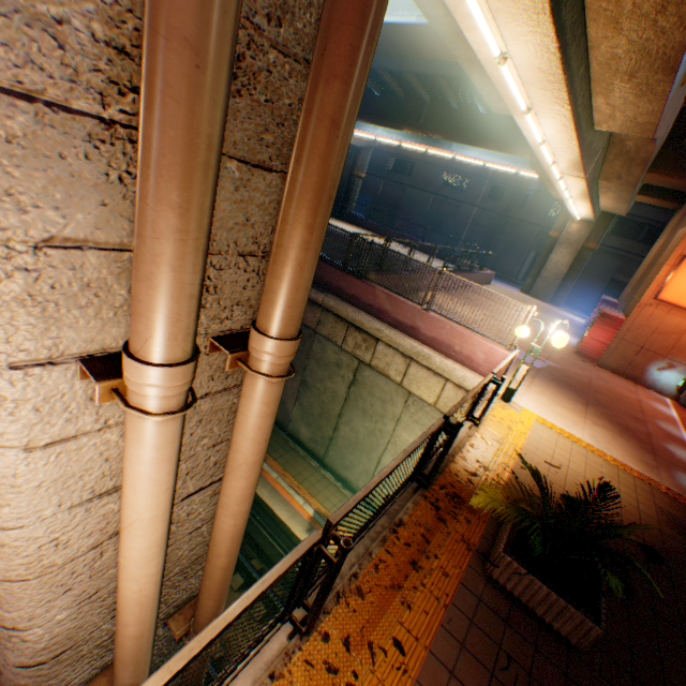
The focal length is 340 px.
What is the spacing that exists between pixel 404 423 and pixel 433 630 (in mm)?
7484

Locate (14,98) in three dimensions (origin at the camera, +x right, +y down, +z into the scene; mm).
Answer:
(-820, -612, 856)

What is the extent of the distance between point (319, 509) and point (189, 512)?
33.5 ft

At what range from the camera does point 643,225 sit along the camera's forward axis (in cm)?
3119

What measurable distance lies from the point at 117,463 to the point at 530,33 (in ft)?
23.9

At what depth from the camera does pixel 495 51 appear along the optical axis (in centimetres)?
566

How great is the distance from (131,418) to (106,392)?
13cm

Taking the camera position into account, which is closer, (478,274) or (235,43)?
(235,43)

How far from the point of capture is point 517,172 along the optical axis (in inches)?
930

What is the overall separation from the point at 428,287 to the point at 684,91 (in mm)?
9044

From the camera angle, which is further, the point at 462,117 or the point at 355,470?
the point at 462,117

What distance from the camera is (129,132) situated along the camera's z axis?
41.9 inches

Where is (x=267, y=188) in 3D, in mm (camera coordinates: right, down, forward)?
(-339, -695, 1538)

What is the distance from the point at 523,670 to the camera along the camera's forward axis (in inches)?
126

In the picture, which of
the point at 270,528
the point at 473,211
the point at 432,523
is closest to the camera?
the point at 432,523

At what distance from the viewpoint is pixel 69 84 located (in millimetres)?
916

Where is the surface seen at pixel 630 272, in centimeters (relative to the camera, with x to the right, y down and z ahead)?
(2698, -658, 3216)

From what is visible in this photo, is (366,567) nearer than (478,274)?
Yes

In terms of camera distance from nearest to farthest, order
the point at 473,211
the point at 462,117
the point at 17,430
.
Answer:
the point at 17,430
the point at 462,117
the point at 473,211

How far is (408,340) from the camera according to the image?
998 cm

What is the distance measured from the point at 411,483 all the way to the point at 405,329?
231 inches

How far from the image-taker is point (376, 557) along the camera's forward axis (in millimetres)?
3752

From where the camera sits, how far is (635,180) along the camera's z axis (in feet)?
45.6
